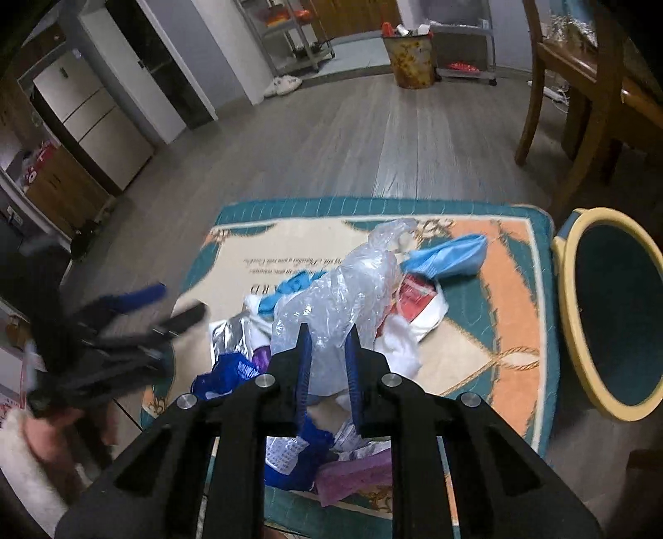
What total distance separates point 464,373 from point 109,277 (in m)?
1.595

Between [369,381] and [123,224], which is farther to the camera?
[123,224]

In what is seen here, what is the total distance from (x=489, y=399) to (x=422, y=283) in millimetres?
130

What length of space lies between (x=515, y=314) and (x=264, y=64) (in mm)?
2182

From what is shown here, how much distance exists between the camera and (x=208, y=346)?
0.299 metres

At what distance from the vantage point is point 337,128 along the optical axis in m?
0.915

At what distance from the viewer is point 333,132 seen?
910mm

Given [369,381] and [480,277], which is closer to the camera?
[369,381]

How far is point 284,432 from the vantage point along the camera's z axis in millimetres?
64

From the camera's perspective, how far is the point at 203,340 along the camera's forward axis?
305 millimetres

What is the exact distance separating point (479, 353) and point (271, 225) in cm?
31.7

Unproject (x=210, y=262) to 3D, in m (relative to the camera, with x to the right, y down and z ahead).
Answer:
(-0.189, -0.014, 0.376)

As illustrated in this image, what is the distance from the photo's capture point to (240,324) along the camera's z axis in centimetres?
28.9

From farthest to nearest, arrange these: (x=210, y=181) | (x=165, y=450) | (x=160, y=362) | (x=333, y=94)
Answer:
(x=333, y=94) → (x=210, y=181) → (x=160, y=362) → (x=165, y=450)

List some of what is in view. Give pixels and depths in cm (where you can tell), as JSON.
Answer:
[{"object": "fridge", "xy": [95, 125]}, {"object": "purple packet", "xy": [356, 473], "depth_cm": 16.1}, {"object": "crumpled clear plastic bag", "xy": [344, 286]}, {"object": "blue face mask", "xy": [448, 257], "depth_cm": 21.3}]

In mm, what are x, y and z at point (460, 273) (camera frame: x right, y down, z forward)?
(131, 2, 229)

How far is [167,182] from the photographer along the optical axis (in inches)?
51.45

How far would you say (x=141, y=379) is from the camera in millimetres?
118
